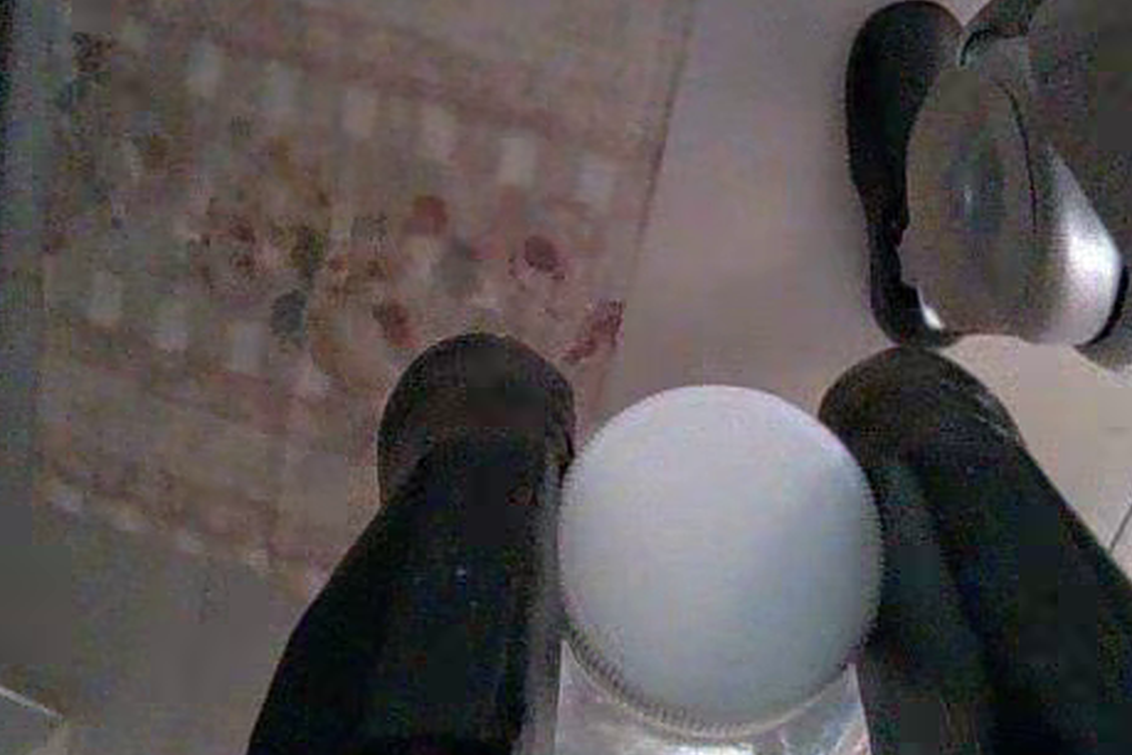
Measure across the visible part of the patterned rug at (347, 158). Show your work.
True size ≈ 39.6 cm
Edges: (60, 133), (650, 185)
Size in pixels = √((650 − 60)² + (185 − 133)²) = 592 px
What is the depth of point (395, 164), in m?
0.631
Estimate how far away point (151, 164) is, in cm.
65.8
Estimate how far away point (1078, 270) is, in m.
0.242
